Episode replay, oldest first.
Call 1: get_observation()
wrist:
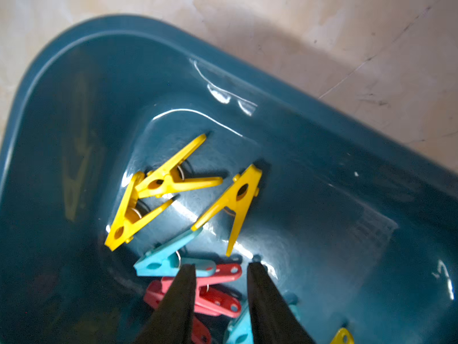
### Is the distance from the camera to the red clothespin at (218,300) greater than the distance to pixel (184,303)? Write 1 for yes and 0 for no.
1

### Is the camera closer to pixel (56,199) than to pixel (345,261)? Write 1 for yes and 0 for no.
1

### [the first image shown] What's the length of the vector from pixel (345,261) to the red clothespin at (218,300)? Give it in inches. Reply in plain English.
A straight line from pixel (345,261) to the red clothespin at (218,300) would be 3.4 inches long.

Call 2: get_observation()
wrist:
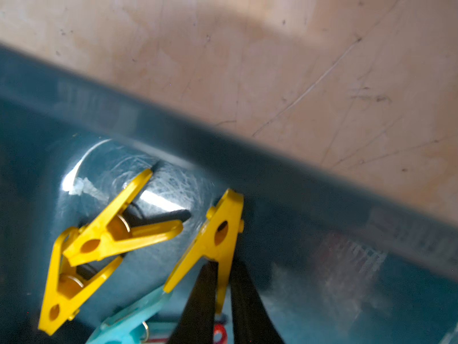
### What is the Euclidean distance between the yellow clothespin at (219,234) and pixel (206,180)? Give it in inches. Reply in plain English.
The vector from the yellow clothespin at (219,234) to pixel (206,180) has a length of 0.9 inches.

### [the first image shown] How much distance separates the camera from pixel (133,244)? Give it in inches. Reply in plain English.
Relative to the camera, pixel (133,244) sits at a depth of 5.5 inches.

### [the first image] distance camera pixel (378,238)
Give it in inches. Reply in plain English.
Measured from the camera, pixel (378,238) is 4.9 inches away.

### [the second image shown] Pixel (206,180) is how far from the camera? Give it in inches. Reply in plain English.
The range from the camera to pixel (206,180) is 3.6 inches.

